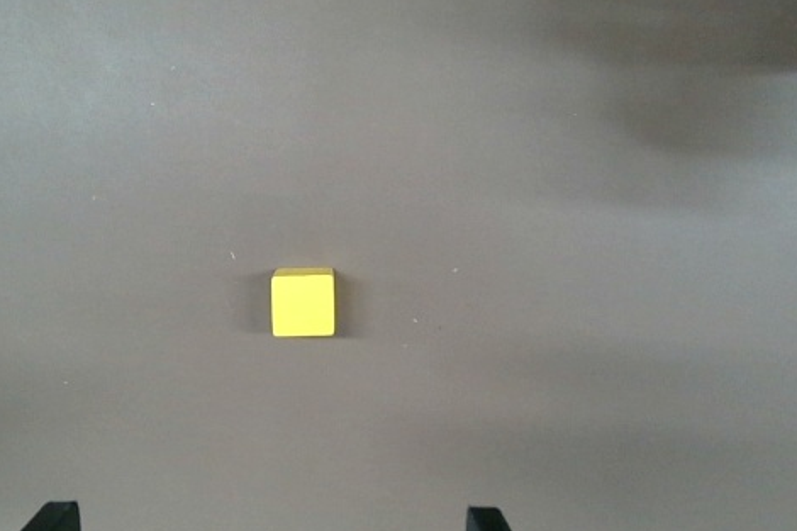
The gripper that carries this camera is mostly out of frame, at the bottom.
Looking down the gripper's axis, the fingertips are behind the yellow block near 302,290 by 36 centimetres.
